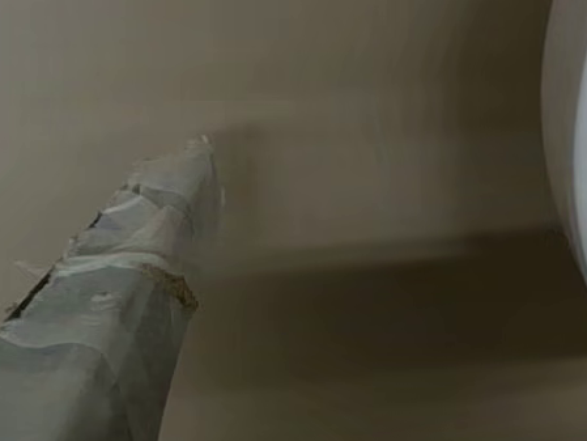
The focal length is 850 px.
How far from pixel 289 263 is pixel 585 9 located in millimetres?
89

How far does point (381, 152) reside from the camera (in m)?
0.160

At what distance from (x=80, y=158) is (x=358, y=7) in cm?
5.6

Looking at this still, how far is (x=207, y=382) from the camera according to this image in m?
0.180

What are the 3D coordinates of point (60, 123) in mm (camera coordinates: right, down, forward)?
(-39, -17, 157)

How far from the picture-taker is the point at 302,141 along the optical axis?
15.9 cm

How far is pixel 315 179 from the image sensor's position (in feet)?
0.533

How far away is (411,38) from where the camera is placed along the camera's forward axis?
15.2 centimetres

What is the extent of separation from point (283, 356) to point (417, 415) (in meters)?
0.033

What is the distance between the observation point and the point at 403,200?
16.4 centimetres

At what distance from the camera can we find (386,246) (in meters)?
0.169

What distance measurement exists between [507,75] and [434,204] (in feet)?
0.094

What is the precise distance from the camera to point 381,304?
174mm

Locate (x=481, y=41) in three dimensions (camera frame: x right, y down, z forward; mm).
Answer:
(34, -33, 152)

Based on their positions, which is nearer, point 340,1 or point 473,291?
point 340,1

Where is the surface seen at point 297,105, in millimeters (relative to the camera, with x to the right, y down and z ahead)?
(1, -21, 157)

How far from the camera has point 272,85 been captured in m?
0.155

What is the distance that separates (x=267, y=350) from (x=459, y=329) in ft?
0.131

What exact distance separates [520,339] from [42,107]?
0.104m
